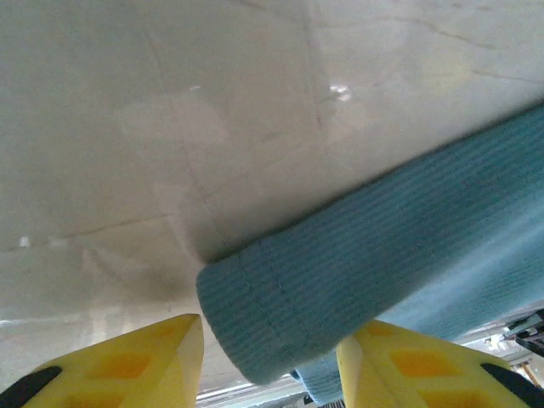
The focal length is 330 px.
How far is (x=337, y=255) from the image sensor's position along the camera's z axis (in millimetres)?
73

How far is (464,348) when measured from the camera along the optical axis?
6.9cm

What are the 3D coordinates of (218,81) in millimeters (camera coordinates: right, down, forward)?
(-7, -17, 46)

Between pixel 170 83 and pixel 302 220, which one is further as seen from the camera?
pixel 302 220

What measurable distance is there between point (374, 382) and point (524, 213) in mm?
51

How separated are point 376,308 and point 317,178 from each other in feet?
0.106

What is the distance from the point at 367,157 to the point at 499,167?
0.029 metres

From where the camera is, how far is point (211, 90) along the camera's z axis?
0.154 feet

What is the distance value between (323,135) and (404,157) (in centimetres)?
2.3

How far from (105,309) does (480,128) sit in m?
0.101

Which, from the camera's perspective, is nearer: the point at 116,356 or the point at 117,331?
the point at 116,356

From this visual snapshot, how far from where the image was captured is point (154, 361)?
0.066m

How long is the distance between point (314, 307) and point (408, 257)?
2.3 centimetres

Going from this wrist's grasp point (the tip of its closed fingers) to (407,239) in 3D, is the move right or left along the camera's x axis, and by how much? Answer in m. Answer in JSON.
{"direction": "right", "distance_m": 0.030}

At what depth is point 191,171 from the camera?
0.058m

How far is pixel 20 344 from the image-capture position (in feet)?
0.297

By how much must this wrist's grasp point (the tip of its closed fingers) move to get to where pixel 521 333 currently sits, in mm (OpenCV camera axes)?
(328, 131, 334)

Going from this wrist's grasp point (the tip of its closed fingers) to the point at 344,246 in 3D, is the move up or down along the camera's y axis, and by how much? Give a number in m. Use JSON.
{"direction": "up", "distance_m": 0.026}

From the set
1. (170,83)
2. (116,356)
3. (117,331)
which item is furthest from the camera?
(117,331)

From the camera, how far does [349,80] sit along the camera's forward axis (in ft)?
0.171

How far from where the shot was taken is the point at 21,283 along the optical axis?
0.227 feet

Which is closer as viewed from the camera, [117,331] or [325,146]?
[325,146]

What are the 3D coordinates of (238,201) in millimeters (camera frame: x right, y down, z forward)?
(-6, -1, 68)

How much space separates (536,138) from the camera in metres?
0.071

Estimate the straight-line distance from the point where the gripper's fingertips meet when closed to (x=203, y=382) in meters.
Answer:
0.122

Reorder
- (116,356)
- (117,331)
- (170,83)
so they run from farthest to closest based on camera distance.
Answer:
(117,331) > (116,356) > (170,83)

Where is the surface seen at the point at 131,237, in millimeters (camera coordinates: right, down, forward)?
(-28, 7, 68)
